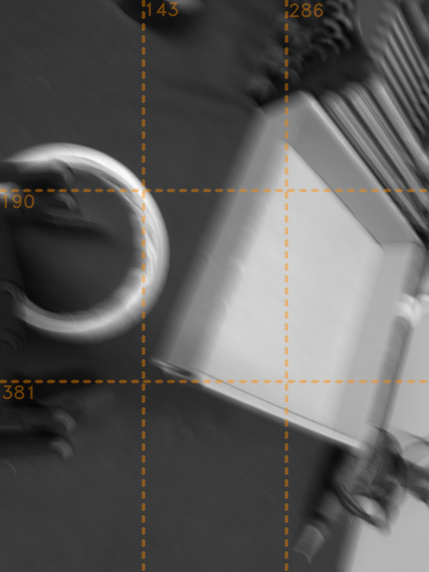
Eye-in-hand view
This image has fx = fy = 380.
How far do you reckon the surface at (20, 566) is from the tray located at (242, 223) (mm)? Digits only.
213
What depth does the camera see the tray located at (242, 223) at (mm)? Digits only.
232
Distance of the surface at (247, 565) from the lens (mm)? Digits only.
281
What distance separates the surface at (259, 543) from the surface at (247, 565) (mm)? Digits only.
17
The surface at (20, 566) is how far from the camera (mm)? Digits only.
182
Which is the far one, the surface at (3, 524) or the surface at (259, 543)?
surface at (259, 543)
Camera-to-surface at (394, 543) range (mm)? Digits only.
363
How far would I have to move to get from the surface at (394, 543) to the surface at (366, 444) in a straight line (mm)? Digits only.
135
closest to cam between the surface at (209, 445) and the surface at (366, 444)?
surface at (209, 445)
